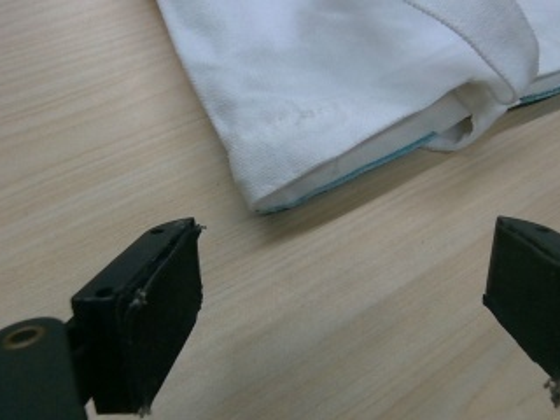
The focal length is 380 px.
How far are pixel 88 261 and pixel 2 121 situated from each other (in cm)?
9.3

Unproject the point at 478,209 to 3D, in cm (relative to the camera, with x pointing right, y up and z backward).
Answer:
(8.5, 0.0, -15.5)

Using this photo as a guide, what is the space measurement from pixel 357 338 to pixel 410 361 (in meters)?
0.02

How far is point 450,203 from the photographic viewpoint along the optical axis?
6.17 inches

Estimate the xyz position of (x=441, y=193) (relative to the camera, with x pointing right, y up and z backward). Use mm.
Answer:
(71, 7, -160)

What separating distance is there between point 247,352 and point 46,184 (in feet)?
0.36

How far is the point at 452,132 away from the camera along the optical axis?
0.18 m

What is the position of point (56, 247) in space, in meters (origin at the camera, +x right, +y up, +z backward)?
(-0.083, -0.014, -0.150)

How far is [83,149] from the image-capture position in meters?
0.18

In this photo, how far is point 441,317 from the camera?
0.431ft

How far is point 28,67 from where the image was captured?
210 millimetres

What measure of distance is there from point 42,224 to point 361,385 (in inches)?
5.24

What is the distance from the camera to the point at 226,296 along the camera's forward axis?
138mm

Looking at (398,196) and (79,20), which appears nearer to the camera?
(398,196)

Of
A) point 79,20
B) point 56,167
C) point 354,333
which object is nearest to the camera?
point 354,333

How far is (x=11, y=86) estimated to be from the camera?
0.660ft

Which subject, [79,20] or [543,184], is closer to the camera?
[543,184]

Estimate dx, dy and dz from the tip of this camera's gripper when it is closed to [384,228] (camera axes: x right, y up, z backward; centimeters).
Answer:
(2.2, 0.0, -4.0)

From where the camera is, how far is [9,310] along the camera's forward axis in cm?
13.7

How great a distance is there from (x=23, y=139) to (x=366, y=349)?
0.569 feet

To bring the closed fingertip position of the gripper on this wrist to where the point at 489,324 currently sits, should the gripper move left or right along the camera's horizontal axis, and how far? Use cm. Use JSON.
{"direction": "right", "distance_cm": 5.5}

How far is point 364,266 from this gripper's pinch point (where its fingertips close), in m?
0.04

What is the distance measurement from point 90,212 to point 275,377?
3.85 inches

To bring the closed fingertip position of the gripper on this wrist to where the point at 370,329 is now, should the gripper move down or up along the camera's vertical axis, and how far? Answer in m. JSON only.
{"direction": "down", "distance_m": 0.034}

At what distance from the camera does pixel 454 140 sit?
177mm

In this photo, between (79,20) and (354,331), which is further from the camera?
(79,20)

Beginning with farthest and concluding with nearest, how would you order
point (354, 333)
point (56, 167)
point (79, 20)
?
1. point (79, 20)
2. point (56, 167)
3. point (354, 333)
